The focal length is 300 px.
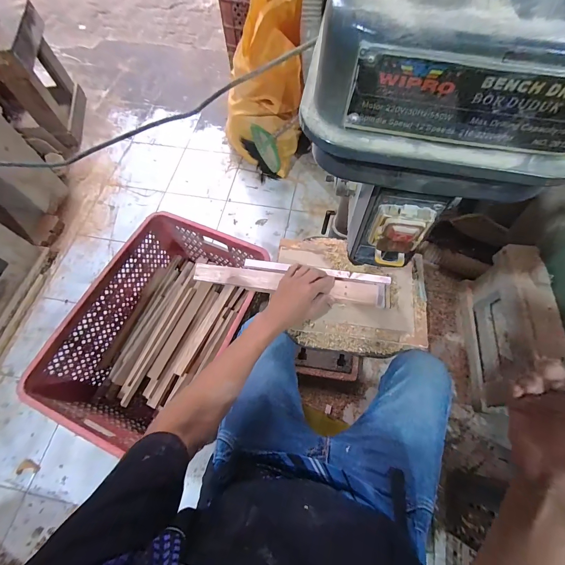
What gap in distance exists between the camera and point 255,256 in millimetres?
888

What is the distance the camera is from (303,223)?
1294 millimetres

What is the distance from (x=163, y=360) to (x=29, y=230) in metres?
0.91

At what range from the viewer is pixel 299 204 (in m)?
1.33

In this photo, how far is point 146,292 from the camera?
102.2 centimetres

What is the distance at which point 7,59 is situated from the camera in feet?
3.83

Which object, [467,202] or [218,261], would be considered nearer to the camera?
[218,261]

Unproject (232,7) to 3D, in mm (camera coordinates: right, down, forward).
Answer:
(-200, -1102, 1199)

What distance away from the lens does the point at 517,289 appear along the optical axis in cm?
79.9

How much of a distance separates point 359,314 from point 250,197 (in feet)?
3.08

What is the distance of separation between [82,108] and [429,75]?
1.99 meters

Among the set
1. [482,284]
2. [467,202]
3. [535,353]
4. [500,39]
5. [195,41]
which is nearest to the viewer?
[500,39]

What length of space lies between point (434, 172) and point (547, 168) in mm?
62

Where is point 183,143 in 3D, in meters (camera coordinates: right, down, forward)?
(-0.507, -0.715, 1.539)

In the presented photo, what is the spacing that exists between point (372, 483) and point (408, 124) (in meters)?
0.53

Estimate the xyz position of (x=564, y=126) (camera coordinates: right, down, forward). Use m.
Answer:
(0.154, -0.085, 0.164)

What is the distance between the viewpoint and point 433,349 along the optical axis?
1084mm

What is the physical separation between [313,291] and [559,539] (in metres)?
0.41

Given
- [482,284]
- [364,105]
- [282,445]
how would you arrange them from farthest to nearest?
1. [482,284]
2. [282,445]
3. [364,105]

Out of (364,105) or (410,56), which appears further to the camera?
(364,105)

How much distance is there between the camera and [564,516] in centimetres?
30.8

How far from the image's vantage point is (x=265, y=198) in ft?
4.46

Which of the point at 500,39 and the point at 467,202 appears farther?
the point at 467,202
